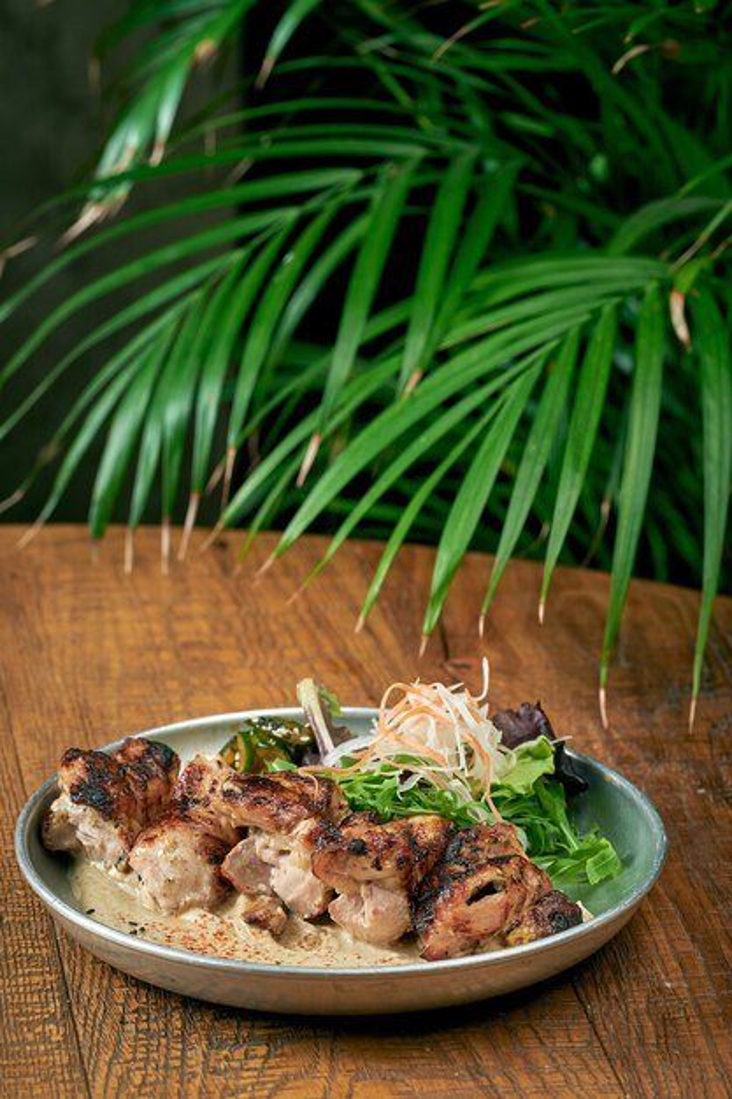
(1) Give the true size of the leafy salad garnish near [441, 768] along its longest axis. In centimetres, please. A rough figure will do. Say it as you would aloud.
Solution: fifteen centimetres
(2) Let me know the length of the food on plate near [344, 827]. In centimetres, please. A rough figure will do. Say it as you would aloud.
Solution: twenty-one centimetres
